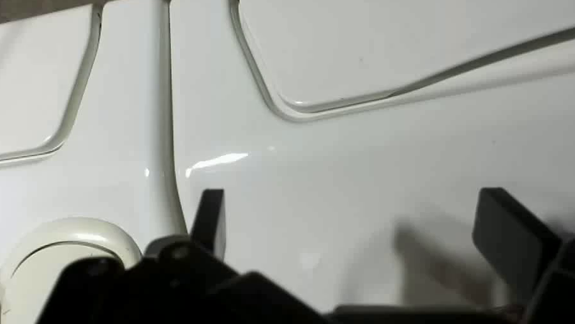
What's the length of the vector from the spot at (45, 215) to the spot at (549, 132) in centimetres? Return JSON.

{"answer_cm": 37.0}

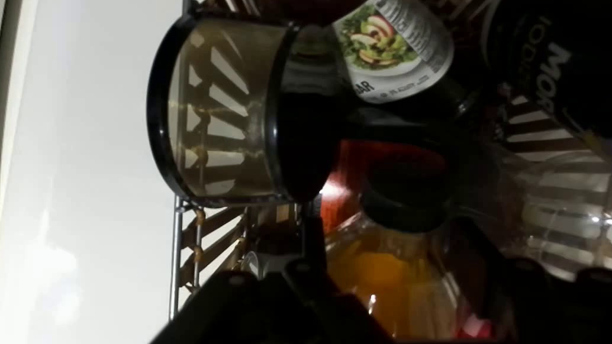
What's the length of the vector from the spot at (363, 287) to the spot at (394, 61) in centimetres? Return JSON.

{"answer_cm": 10.6}

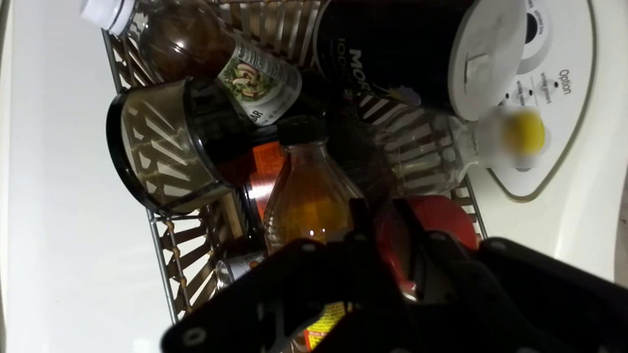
What's the length of the vector from the spot at (220, 176) to the spot at (223, 72) in centimetres? Return JSON.

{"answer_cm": 7.9}

